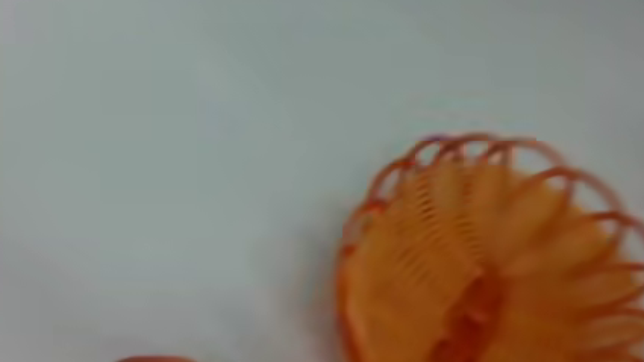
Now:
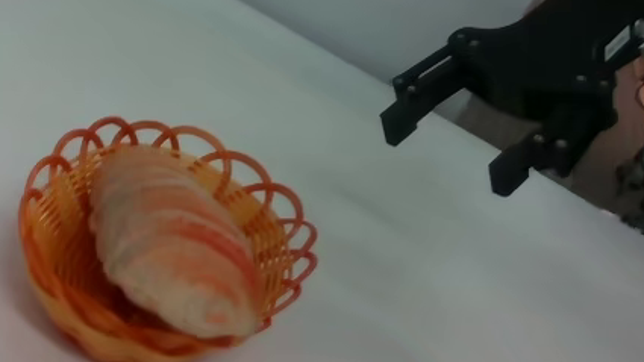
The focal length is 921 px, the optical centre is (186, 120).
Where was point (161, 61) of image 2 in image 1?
[481, 3]
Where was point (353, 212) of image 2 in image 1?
out of view
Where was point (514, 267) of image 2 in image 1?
out of view
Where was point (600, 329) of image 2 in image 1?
out of view
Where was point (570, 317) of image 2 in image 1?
out of view
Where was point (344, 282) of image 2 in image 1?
out of view
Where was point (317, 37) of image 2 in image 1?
out of view
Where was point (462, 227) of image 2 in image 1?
out of view
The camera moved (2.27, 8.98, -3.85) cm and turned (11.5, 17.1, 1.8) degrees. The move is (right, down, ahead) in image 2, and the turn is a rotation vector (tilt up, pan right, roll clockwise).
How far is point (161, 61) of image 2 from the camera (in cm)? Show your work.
Match in image 1: (481, 3)
Lens distortion: small
Without the rotation = (481, 3) rotated by (-11.5, -17.1, -1.8) degrees = (194, 187)
Disparity in y = 187 - 61 = 126 px
Pixels from centre = 187 - 120 = 67 px
Depth = (focal length · move down - pixels from centre · move ahead) / disparity = (921 · 8.98 - 67 · (-3.85)) / 126 = (8270.58 - (-257.95)) / 126 = 8528.53 / 126 = 67.7 cm
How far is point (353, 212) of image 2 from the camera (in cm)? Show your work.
Match in image 1: out of view, so can't triangulate
Estimated depth ≈ 58.3 cm
